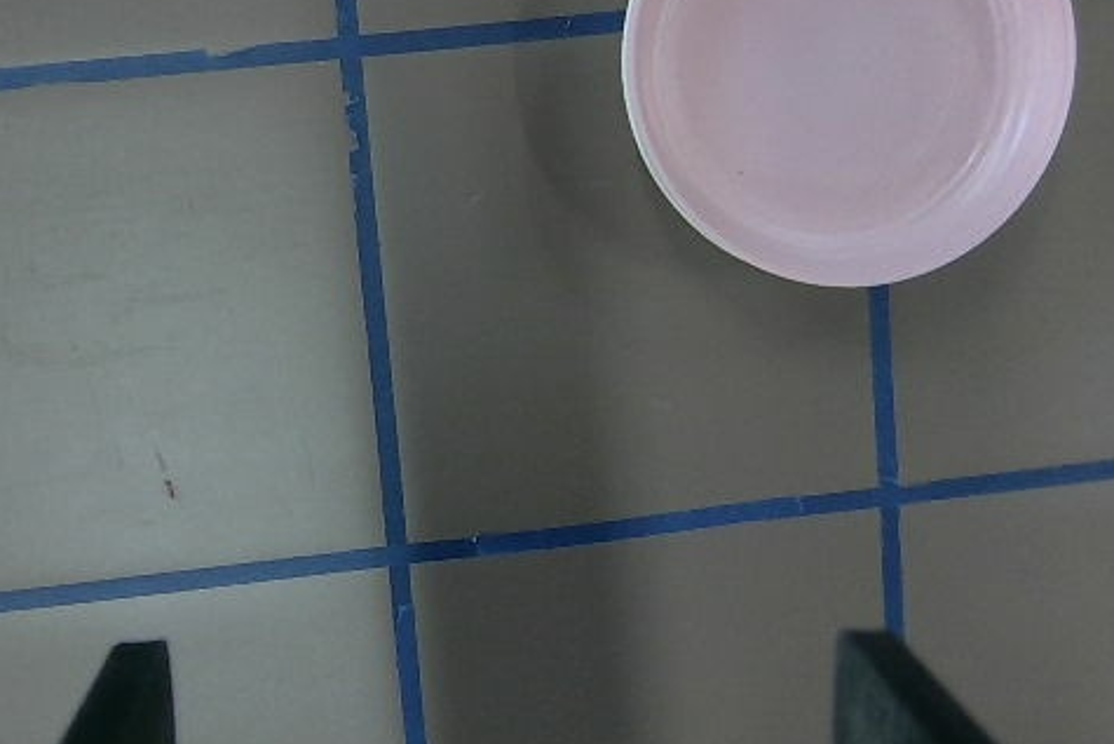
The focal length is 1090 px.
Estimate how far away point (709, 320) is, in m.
0.520
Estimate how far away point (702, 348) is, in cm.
52.1
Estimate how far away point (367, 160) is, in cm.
50.3
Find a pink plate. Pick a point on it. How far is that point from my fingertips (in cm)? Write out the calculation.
Where the fingertips would meet: pixel (496, 659), depth ≈ 16.0 cm
Pink plate: pixel (852, 48), depth ≈ 50.5 cm
Ahead = object depth - fingertip depth = 50.5 - 16.0 = 34.5 cm
Right of the fingertips ≈ 19.2 cm
Down from the fingertips ≈ -16.0 cm
Distance = sqrt(ahead^2 + right^2 + down^2) = sqrt(34.5^2 + 19.2^2 + (-16.0)^2) = 42.6 cm
